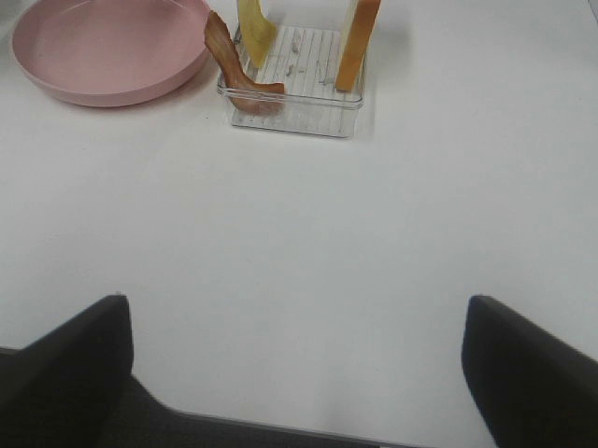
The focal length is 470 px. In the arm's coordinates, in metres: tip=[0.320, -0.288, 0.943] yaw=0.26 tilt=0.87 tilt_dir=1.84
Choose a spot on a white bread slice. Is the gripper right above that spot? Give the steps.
White bread slice: at (360, 21)
Where the gripper would land: (298, 413)
Gap right in the image ≈ 0.058 m
Gap up in the image ≈ 0.314 m
Image right, in the arm's axes = (cos(yaw), sin(yaw)) = (cos(0.26), sin(0.26)) = (0.966, 0.257)
Image up, in the arm's axes = (-sin(yaw), cos(yaw)) = (-0.257, 0.966)
Move = gap right · image right + gap up · image up = 0.058 · (0.966, 0.257) + 0.314 · (-0.257, 0.966) = (-0.025, 0.318) m
Target = tip + move = (0.320, -0.288) + (-0.025, 0.318) = (0.295, 0.030) m
Length of the move = √((-0.025)² + 0.318²) = 0.319 m
Lined up (within 0.02 m)? 0.319 ≥ 0.02, so no
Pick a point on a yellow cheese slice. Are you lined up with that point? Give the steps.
Yellow cheese slice: at (258, 33)
Where the gripper would land: (298, 413)
Gap right in the image ≈ -0.039 m
Gap up in the image ≈ 0.371 m
Image right, in the arm's axes = (cos(yaw), sin(yaw)) = (cos(0.26), sin(0.26)) = (0.966, 0.257)
Image up, in the arm's axes = (-sin(yaw), cos(yaw)) = (-0.257, 0.966)
Move = gap right · image right + gap up · image up = -0.039 · (0.966, 0.257) + 0.371 · (-0.257, 0.966) = (-0.133, 0.348) m
Target = tip + move = (0.320, -0.288) + (-0.133, 0.348) = (0.187, 0.060) m
Length of the move = √((-0.133)² + 0.348²) = 0.373 m
Lined up (within 0.02 m)? 0.373 ≥ 0.02, so no
